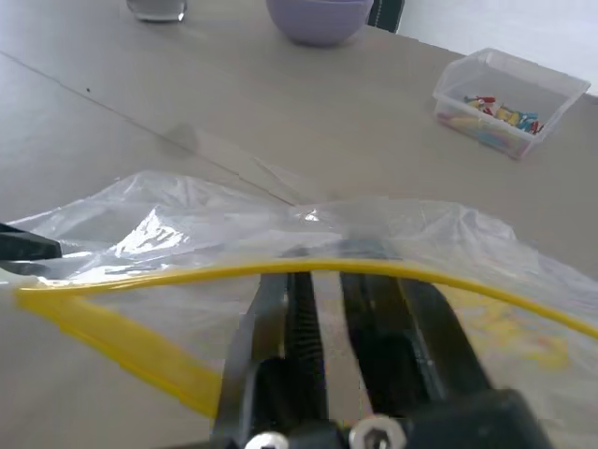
(1) Has pixel (x=271, y=197) got more than 11 cm of space between it and the camera?
Solution: Yes
(2) i need the depth for pixel (x=393, y=105)
Solution: Somewhere near 33.6 cm.
(3) How far into the scene is pixel (x=134, y=16), counting from the camera?
Solution: It's 40.8 cm away.
(4) What is the depth value of pixel (x=243, y=113)?
Solution: Pixel (x=243, y=113) sits about 28.6 cm away.
(5) Distance of pixel (x=271, y=197) relative to pixel (x=243, y=113)?
Solution: ~9.9 cm
(6) Work out how far pixel (x=250, y=182) is from the camera's viewpoint.
Solution: Roughly 23.0 cm from the viewpoint.
(7) Is it the case that pixel (x=373, y=179) is closer to the camera than pixel (x=268, y=278)?
Solution: No
